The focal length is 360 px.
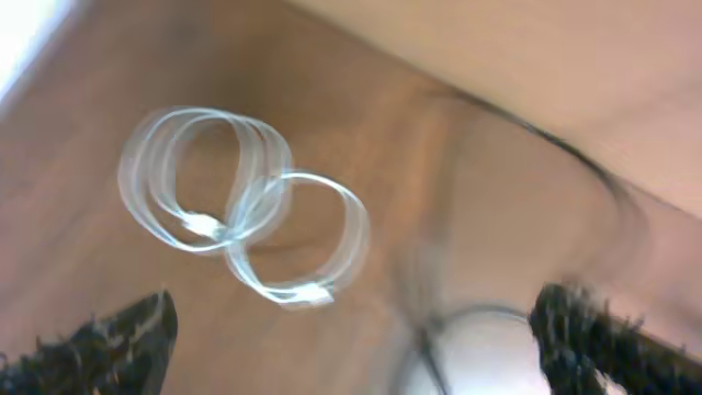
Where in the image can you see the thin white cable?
(241, 203)

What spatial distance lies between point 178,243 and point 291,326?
10.6 cm

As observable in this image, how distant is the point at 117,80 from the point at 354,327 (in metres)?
0.273

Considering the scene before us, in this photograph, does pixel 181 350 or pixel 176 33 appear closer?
pixel 181 350

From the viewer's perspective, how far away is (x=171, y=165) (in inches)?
10.96

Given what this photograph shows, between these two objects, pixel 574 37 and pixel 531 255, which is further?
pixel 531 255

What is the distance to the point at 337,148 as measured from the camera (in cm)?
28.4

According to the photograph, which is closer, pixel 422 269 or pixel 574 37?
pixel 574 37

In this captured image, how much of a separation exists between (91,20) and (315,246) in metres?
0.266

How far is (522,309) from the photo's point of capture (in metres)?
0.268

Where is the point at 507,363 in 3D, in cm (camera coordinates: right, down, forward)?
(11.9, 12.5, 26.2)

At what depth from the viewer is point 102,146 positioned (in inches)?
11.00

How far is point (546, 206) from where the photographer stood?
0.920 ft

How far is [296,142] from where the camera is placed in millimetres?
284

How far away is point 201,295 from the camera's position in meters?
0.265

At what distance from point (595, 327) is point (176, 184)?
0.910 ft

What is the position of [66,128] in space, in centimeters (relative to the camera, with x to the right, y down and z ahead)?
(-22.4, -5.3, 28.1)

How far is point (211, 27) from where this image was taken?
0.296m
